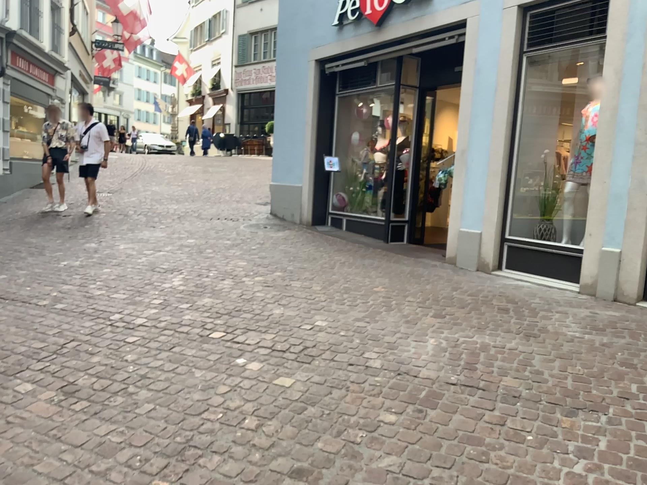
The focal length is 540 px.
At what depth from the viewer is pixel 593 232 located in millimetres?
4512

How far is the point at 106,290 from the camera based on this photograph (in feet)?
15.3

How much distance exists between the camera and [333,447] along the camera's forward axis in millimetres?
2320

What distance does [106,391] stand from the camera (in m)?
2.89

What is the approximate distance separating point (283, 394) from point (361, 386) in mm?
414

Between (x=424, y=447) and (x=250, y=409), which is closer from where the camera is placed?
(x=424, y=447)

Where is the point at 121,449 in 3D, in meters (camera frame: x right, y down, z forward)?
(-0.86, 0.91, 2.37)

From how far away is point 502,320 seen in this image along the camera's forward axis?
3.80 meters

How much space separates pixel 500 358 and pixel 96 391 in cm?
227

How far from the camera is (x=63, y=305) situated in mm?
4301

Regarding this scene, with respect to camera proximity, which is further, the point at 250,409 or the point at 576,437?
the point at 250,409

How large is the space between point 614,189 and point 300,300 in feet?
8.80

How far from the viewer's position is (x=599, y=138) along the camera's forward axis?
4473 mm

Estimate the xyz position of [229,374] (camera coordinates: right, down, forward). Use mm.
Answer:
(-497, 739, 3043)

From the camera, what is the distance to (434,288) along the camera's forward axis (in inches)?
185

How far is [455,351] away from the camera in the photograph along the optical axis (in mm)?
3270

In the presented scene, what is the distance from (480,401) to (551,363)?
0.66 m

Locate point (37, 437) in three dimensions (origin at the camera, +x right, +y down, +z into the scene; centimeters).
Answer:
(-130, 90, 250)

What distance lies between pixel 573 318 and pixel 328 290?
74.8 inches

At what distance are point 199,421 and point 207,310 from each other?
5.31 feet
